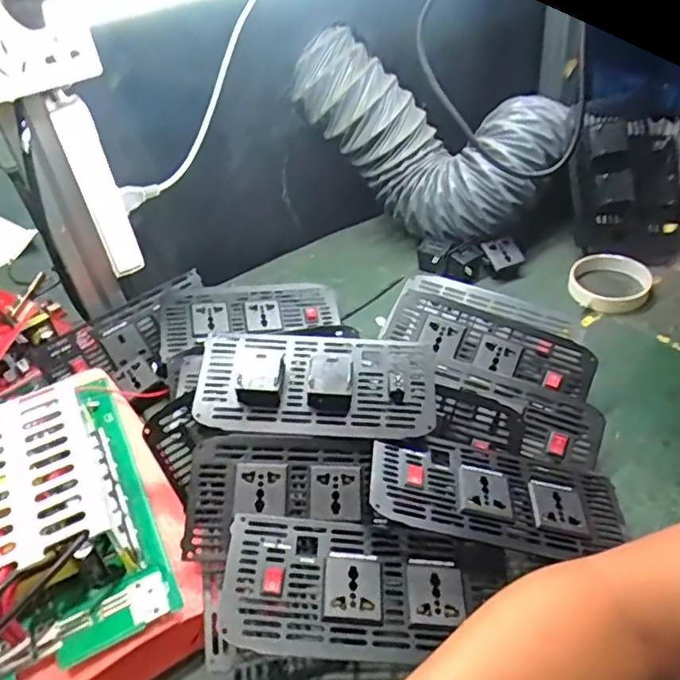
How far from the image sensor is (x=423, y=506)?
1.378 feet

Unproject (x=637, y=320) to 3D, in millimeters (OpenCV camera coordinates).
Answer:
(310, -20, 629)

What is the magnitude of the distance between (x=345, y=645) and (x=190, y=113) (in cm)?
51.9

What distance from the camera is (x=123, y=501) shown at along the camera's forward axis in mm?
443

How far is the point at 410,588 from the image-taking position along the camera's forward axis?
0.405 m

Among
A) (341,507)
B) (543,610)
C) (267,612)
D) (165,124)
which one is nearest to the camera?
(543,610)

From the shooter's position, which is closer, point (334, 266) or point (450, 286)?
point (450, 286)

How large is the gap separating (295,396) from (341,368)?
4.3 cm

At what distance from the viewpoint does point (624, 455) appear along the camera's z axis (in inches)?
19.94

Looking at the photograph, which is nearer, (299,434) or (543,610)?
(543,610)

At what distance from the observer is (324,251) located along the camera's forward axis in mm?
777

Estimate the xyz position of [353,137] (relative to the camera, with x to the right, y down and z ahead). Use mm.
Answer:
(16, -237, 709)

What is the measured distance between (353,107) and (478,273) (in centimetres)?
24.1

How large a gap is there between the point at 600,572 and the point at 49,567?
0.335m

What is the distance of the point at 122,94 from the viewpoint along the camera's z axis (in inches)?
23.86

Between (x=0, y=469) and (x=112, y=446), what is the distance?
0.294 feet

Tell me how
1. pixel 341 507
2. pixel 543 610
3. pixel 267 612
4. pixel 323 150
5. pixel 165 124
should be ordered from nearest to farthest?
pixel 543 610 < pixel 267 612 < pixel 341 507 < pixel 165 124 < pixel 323 150

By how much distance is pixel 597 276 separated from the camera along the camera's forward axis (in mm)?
680

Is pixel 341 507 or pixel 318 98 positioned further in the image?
pixel 318 98

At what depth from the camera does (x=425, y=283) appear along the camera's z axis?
0.641m

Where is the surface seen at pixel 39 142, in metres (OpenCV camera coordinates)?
(-0.262, -0.172, 0.527)

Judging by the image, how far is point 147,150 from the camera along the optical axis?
2.079 ft

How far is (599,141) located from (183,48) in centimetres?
46.3
